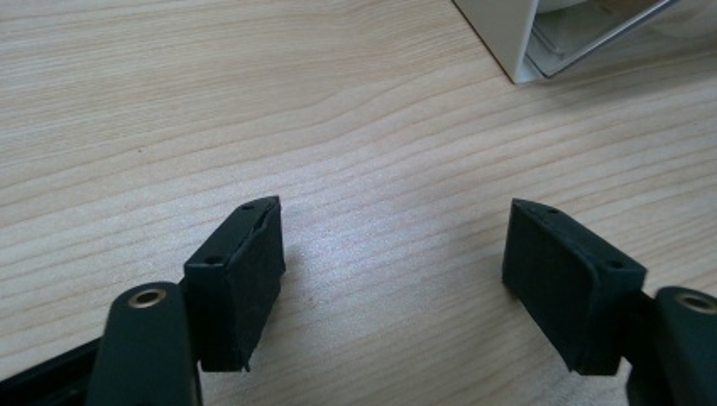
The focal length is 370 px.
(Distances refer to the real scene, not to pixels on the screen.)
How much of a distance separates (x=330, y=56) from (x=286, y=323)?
10.8cm

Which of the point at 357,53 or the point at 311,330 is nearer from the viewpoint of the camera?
the point at 311,330

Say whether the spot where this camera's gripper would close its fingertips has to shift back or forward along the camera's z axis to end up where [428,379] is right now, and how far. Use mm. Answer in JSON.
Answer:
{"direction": "back", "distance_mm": 19}

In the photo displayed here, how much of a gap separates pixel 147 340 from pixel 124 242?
0.071 meters

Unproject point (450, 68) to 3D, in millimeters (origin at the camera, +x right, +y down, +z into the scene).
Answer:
(38, -55, 150)

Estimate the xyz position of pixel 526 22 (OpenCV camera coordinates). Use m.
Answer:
(0.059, -0.064, 0.128)

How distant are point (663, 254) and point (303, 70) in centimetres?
14.0

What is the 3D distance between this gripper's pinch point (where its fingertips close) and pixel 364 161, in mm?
27

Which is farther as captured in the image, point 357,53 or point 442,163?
point 357,53

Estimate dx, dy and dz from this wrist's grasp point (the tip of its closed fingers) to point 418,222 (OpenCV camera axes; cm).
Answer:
(0.9, -0.1, 0.3)

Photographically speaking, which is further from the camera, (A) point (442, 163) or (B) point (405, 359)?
(A) point (442, 163)

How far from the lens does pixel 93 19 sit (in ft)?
0.541

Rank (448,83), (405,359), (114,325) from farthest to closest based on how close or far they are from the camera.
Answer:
(448,83) > (405,359) > (114,325)

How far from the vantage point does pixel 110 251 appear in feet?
0.362

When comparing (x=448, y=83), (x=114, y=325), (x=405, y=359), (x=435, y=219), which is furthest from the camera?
(x=448, y=83)

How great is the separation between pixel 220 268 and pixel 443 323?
0.064 meters

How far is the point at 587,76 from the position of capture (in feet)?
0.486

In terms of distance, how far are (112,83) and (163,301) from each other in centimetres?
12.3

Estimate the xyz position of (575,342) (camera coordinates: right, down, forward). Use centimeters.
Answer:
(3.8, 2.4, 6.4)

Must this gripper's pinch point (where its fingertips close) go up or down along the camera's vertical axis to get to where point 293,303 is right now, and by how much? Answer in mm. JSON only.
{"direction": "down", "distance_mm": 21}

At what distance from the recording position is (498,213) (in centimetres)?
11.8

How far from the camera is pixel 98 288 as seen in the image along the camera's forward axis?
0.344 ft

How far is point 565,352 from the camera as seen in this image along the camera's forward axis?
67mm

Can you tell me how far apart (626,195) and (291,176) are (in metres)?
0.112

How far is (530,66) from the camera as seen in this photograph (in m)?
0.143

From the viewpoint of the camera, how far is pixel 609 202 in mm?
120

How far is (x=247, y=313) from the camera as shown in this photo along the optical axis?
0.072 metres
